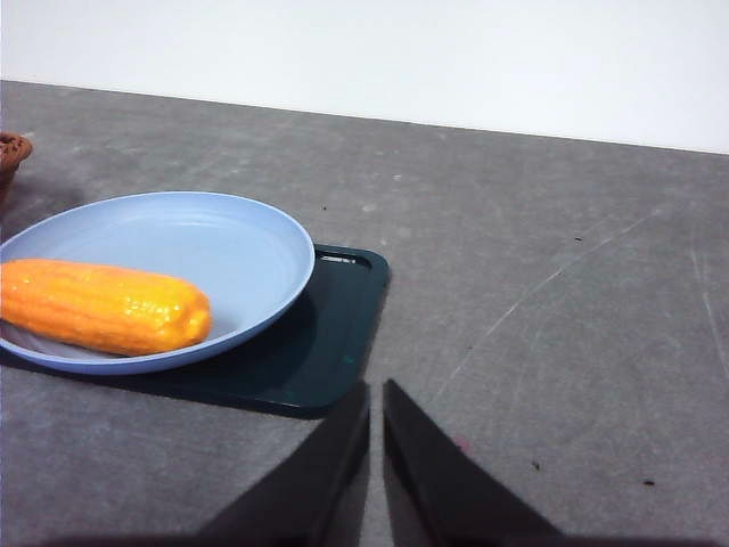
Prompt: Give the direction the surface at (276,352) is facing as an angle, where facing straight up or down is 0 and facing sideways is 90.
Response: about 0°

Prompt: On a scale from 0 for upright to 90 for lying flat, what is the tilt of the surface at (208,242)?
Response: about 77°

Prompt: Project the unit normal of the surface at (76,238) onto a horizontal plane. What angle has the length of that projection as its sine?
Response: about 36°

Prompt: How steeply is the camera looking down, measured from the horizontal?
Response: about 33°

